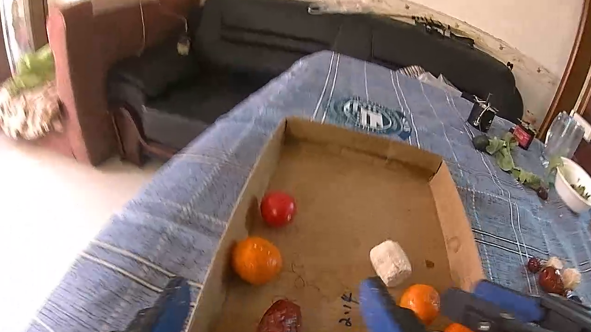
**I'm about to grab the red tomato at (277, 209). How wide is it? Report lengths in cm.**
About 3.0 cm

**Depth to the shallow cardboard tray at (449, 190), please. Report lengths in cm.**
About 27.4 cm

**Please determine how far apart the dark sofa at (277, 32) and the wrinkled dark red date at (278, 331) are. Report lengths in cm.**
About 144.9 cm

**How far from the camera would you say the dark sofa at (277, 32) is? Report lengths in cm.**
About 125.5 cm

